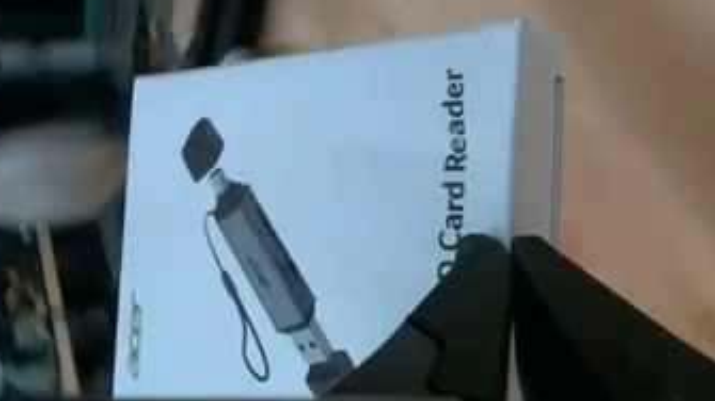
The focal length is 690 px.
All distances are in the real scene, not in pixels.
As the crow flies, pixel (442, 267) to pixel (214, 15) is 42.9 centimeters.
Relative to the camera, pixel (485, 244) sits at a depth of 10.2 centimeters.
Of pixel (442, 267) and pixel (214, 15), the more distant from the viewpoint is pixel (214, 15).
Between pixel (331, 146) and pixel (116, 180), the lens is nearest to pixel (331, 146).
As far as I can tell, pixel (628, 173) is 19.9 centimeters from the camera.
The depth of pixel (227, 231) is 15.0 centimeters.
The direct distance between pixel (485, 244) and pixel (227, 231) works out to 6.6 centimeters.
